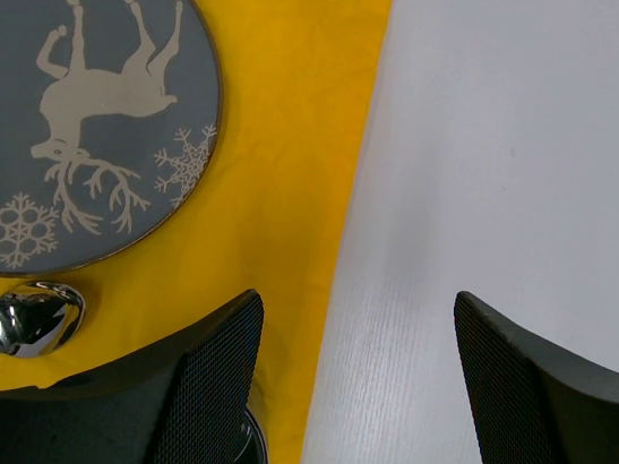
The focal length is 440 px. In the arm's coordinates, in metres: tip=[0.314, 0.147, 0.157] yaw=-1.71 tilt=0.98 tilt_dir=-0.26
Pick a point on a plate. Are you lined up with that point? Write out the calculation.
Plate: pixel (111, 84)
Where the gripper would land if lowered vertically: (322, 296)
Error right in the picture ≈ -0.130 m
Error up in the picture ≈ 0.125 m
Picture right, in the arm's axes = (cos(yaw), sin(yaw)) = (cos(-1.71), sin(-1.71)) = (-0.139, -0.990)
Picture up, in the arm's axes = (-sin(yaw), cos(yaw)) = (0.990, -0.139)
Move = error right × picture right + error up × picture up = -0.130 × (-0.139, -0.990) + 0.125 × (0.990, -0.139) = (0.142, 0.111) m
Goal = tip + move = (0.314, 0.147) + (0.142, 0.111) = (0.456, 0.258) m
Distance to move = √(0.142² + 0.111²) = 0.180 m
Lined up (within 0.02 m)? 0.180 ≥ 0.02, so no
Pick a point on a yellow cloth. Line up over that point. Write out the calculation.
Yellow cloth: pixel (260, 225)
Where the gripper would land if lowered vertically: (322, 296)
Error right in the picture ≈ -0.039 m
Error up in the picture ≈ 0.044 m
Picture right, in the arm's axes = (cos(yaw), sin(yaw)) = (cos(-1.71), sin(-1.71)) = (-0.139, -0.990)
Picture up, in the arm's axes = (-sin(yaw), cos(yaw)) = (0.990, -0.139)
Move = error right × picture right + error up × picture up = -0.039 × (-0.139, -0.990) + 0.044 × (0.990, -0.139) = (0.049, 0.032) m
Goal = tip + move = (0.314, 0.147) + (0.049, 0.032) = (0.363, 0.179) m
Distance to move = √(0.049² + 0.032²) = 0.059 m
Lined up before the move (within 0.02 m)? 0.059 ≥ 0.02, so no
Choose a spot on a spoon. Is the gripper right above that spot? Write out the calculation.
Spoon: pixel (41, 311)
Where the gripper would land if lowered vertically: (322, 296)
Error right in the picture ≈ -0.151 m
Error up in the picture ≈ -0.009 m
Picture right, in the arm's axes = (cos(yaw), sin(yaw)) = (cos(-1.71), sin(-1.71)) = (-0.139, -0.990)
Picture up, in the arm's axes = (-sin(yaw), cos(yaw)) = (0.990, -0.139)
Move = error right × picture right + error up × picture up = -0.151 × (-0.139, -0.990) + (-0.009) × (0.990, -0.139) = (0.012, 0.151) m
Goal = tip + move = (0.314, 0.147) + (0.012, 0.151) = (0.326, 0.298) m
Distance to move = √(0.012² + 0.151²) = 0.151 m
Lined up (within 0.02 m)? 0.151 ≥ 0.02, so no
